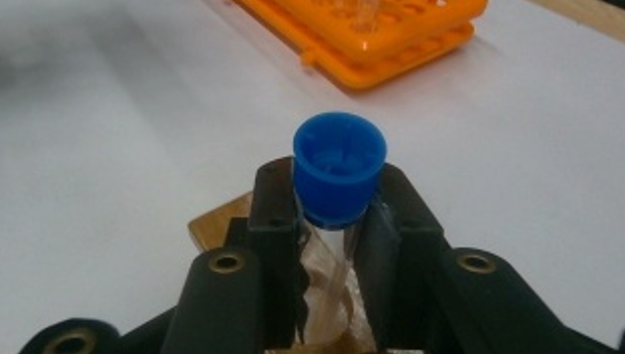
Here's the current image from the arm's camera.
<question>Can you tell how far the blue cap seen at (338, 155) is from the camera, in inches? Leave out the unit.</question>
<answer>3.4</answer>
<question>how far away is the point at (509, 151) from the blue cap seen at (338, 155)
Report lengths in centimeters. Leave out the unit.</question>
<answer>23.3</answer>
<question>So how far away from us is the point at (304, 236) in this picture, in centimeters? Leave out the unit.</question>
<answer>8.9</answer>
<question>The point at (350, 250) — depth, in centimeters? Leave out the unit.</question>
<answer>9.3</answer>
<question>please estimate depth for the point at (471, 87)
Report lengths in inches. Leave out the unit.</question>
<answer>12.9</answer>
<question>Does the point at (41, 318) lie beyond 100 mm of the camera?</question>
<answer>Yes.</answer>
